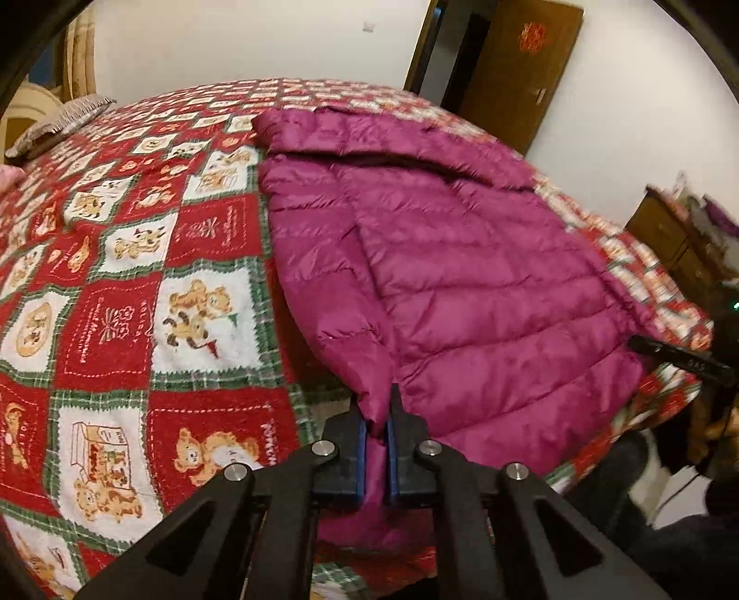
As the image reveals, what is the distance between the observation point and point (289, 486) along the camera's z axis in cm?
6.1

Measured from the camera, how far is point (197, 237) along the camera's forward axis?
0.187 m

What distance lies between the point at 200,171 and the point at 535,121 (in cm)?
237.7

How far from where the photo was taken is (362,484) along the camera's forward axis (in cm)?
6.8

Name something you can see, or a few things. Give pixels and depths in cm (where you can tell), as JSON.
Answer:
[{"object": "grey pillow", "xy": [60, 125]}, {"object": "wooden cabinet", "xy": [670, 240]}, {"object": "magenta quilted puffer jacket", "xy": [462, 277], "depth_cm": 18.5}, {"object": "brown door", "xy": [517, 69]}]

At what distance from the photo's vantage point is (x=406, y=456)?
0.247ft

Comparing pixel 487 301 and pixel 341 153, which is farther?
pixel 341 153

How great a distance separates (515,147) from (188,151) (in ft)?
7.828

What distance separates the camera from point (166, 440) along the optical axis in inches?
4.03

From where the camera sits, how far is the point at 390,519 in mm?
77

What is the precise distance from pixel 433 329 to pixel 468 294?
42 mm

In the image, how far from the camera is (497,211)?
0.930 ft

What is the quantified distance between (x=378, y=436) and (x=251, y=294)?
11.8 centimetres

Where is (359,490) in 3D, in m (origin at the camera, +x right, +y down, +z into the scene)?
(-0.004, 0.044, 0.065)

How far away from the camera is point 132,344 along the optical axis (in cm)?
12.4

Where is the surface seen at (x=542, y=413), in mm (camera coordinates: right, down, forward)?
(96, 53, 137)

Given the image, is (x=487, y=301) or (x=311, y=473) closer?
(x=311, y=473)
